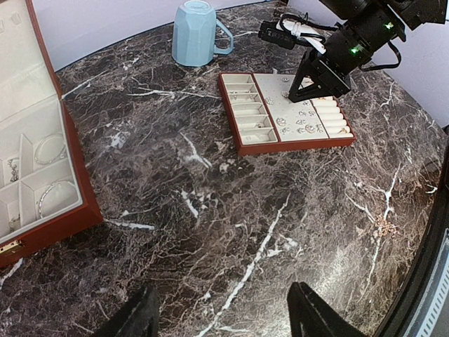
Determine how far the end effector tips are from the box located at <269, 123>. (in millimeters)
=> 294 millimeters
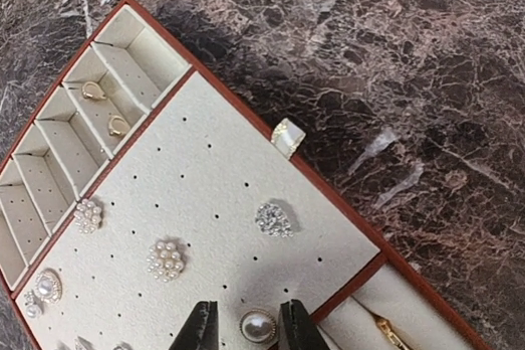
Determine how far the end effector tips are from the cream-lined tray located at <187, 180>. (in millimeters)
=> 49 millimeters
